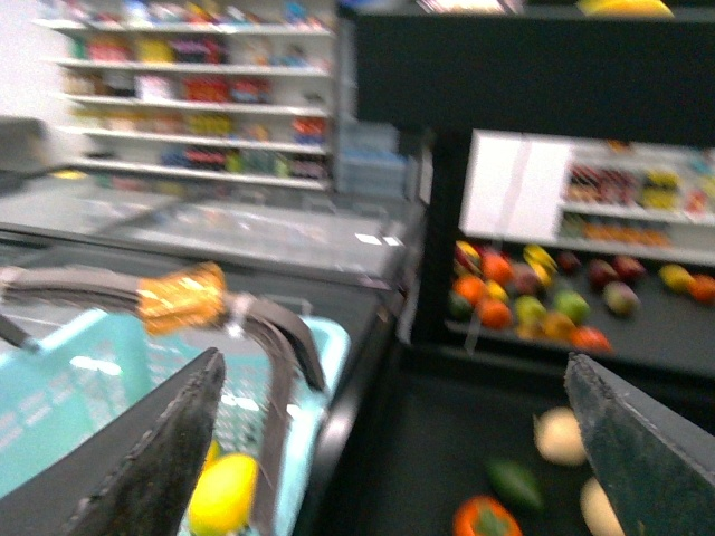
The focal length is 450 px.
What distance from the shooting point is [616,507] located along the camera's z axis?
0.280 feet

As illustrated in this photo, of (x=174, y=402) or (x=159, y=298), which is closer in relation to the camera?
(x=174, y=402)

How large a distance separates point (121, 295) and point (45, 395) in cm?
27.2

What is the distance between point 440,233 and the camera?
0.823 meters

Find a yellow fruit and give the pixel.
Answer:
(223,491)

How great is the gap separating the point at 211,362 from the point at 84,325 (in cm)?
45.3

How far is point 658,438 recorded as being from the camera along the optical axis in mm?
74

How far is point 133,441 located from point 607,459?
8.7 cm

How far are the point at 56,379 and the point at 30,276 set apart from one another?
22.4 centimetres

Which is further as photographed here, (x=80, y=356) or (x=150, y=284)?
(x=80, y=356)

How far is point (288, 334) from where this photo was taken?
0.250 m

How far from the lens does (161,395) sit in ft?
0.264

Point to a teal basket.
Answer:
[101, 379]

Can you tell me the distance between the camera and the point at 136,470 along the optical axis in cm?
6.8

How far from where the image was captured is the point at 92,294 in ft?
0.820

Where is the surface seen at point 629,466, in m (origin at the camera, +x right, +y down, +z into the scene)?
(0.050, 0.036, 0.081)

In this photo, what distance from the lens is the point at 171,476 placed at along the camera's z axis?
7.8cm

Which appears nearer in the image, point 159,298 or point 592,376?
point 592,376

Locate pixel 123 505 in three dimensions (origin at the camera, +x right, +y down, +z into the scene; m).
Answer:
(-0.034, 0.034, 0.065)
